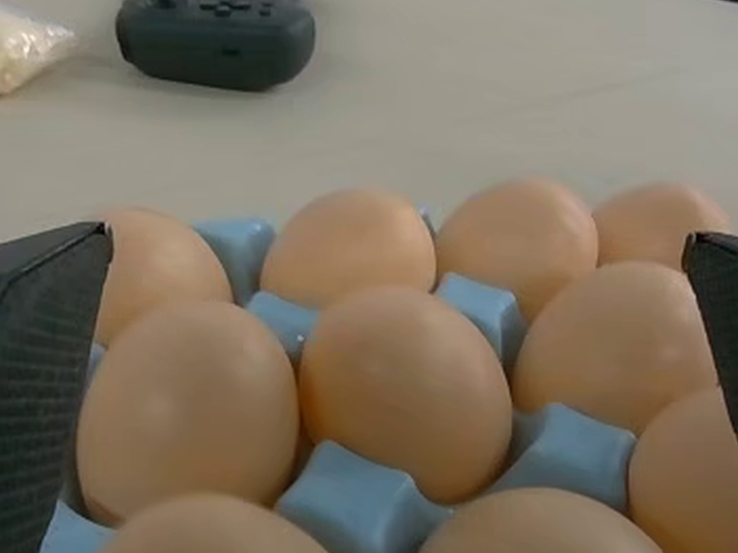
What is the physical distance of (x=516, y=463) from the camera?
15.6cm

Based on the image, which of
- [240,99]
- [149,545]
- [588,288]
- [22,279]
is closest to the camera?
[22,279]

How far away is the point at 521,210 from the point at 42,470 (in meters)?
0.145

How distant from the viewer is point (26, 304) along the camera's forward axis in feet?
0.250

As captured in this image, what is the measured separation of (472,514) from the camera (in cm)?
13.8

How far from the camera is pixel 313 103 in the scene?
0.405 meters

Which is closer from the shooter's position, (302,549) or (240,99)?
(302,549)

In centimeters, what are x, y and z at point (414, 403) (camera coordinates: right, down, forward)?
(0.8, 2.3, 15.1)

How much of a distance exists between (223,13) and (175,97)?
4.7 cm

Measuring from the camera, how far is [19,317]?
2.94 inches

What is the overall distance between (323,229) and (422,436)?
60mm

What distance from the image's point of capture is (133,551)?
11.6 centimetres

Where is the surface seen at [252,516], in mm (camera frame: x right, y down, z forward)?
(-17, 35, 125)

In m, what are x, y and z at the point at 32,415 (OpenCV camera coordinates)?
(-0.031, 0.013, 0.077)

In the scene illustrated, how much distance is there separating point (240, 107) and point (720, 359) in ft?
1.063

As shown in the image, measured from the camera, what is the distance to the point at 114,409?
142mm

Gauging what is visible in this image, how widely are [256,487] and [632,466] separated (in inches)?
2.62

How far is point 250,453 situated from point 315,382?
0.060 feet

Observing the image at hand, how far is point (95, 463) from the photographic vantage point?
142mm

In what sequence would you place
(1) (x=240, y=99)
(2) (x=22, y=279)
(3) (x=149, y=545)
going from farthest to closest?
(1) (x=240, y=99) → (3) (x=149, y=545) → (2) (x=22, y=279)

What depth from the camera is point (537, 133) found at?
40.4 cm

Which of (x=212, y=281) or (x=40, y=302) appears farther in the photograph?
(x=212, y=281)

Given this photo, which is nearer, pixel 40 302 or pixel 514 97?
pixel 40 302
